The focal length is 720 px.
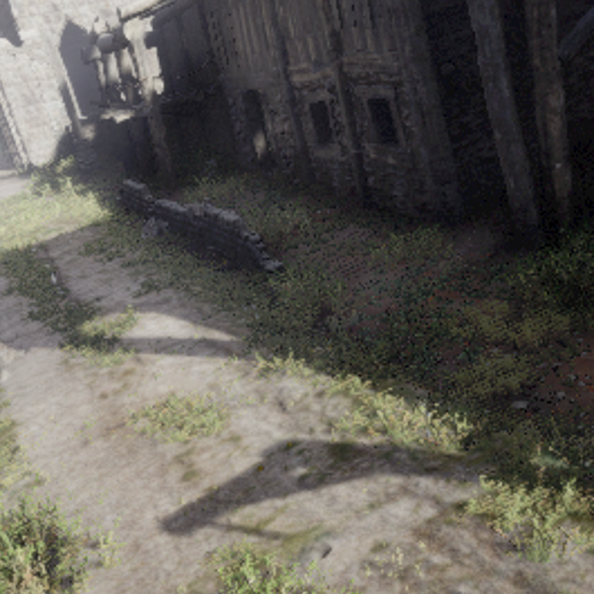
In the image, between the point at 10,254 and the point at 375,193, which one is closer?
the point at 375,193

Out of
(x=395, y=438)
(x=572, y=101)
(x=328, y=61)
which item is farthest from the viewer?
(x=328, y=61)

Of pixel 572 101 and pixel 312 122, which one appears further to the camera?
pixel 312 122

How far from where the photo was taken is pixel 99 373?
9.74m

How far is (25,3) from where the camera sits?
28.0m

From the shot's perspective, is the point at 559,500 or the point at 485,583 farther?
the point at 559,500

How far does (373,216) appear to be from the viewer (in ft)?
45.5

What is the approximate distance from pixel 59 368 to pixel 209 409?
3063mm

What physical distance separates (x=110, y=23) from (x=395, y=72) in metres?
11.9

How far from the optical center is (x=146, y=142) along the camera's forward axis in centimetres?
2212

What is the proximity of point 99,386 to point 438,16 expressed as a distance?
820 cm

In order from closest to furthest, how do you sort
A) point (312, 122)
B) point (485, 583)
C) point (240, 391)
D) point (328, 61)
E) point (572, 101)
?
point (485, 583)
point (240, 391)
point (572, 101)
point (328, 61)
point (312, 122)

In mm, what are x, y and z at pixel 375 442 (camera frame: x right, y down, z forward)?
(730, 1338, 6800)

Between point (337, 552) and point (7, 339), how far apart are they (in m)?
8.06

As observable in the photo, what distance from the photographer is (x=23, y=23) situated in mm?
28102

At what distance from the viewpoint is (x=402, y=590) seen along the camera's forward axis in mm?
5130

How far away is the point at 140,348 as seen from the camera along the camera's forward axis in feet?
33.5

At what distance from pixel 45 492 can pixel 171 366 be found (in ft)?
8.05

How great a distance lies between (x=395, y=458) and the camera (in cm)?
650

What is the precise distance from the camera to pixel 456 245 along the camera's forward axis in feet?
37.7

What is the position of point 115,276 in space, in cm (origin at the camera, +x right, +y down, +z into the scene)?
(-348, -43, 1369)

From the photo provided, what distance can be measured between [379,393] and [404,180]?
6.61 meters

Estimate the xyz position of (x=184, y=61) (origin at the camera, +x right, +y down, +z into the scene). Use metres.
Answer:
(-3.52, -7.44, 22.07)
